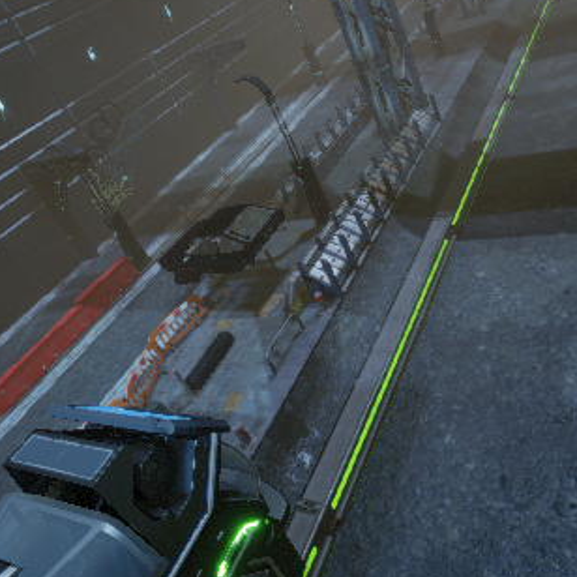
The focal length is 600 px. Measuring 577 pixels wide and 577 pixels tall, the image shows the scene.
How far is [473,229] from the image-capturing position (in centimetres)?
1878

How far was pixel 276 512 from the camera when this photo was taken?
33.1 ft

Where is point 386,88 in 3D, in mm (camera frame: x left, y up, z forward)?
(-3892, 7935, 22650)

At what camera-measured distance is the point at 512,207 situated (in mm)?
18844

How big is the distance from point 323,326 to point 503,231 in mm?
6552

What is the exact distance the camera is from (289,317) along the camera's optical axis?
1599 cm

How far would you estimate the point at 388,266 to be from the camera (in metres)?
18.4

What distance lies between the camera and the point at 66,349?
833 inches

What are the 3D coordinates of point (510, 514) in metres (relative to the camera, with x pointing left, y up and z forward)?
(-4.11, -4.06, 11.43)

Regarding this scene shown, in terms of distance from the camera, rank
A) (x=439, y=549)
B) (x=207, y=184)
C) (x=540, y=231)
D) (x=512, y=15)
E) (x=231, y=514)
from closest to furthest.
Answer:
(x=231, y=514) < (x=439, y=549) < (x=540, y=231) < (x=207, y=184) < (x=512, y=15)

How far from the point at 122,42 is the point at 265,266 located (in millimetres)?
16308

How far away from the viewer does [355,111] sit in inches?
1024

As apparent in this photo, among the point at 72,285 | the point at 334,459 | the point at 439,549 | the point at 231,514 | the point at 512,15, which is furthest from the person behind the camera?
the point at 512,15

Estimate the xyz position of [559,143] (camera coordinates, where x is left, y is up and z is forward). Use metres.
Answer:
(-9.81, 5.30, 20.67)

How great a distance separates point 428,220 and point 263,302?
6.29 metres

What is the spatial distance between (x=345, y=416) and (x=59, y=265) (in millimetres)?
17243

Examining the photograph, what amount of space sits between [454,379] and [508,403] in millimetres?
1503

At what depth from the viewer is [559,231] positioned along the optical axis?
667 inches

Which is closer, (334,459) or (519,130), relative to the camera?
(334,459)

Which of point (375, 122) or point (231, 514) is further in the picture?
point (375, 122)

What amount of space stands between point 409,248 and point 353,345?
4402mm

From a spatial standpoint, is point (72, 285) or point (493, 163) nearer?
point (493, 163)

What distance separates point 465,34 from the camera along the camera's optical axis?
3152cm
